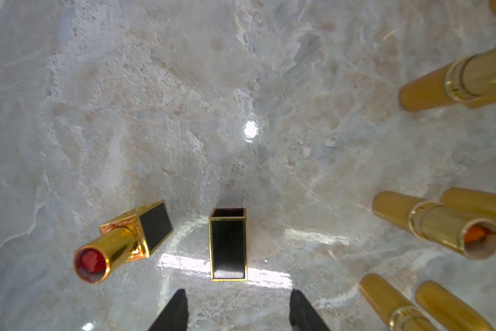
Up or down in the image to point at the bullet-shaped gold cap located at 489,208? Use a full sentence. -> In this camera frame, the fingers aim at the bullet-shaped gold cap located at 489,208 once they move up.
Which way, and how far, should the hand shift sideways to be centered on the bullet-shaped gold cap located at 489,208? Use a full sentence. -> The lateral shift required before the jaws line up with the bullet-shaped gold cap located at 489,208 is 13.5 cm to the right.
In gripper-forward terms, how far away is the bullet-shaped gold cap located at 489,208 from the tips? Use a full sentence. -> The bullet-shaped gold cap located at 489,208 lies ahead of the gripper tips, along the gripper axis, by 3.6 cm.
